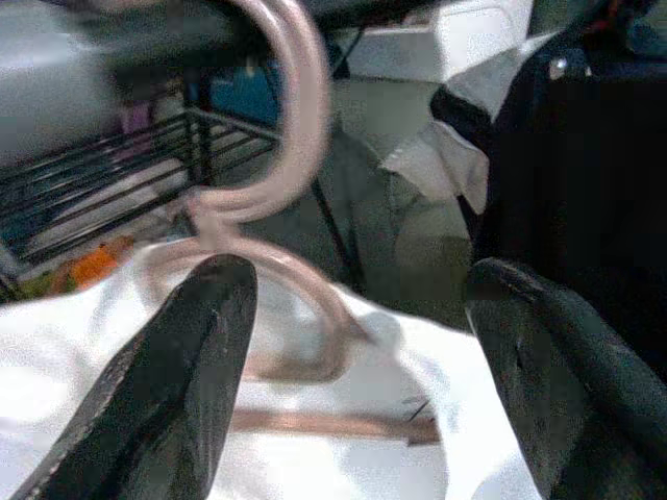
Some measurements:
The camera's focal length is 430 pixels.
Input: What is the Euclidean distance between point (122,421) and point (343,315)? Use centimeters.
Output: 10.6
Input: is point (122,421) further away than 3 centimetres from cam
(yes/no)
Output: Yes
Input: Which object has the greater depth, point (343,449) or point (246,342)?
Output: point (343,449)
Input: For this image, determine the depth of point (343,315). Use centimeters.
Output: 15.7
Input: Tell me how far it is between point (324,461) and point (246,342). Use centimeters.
Output: 11.3
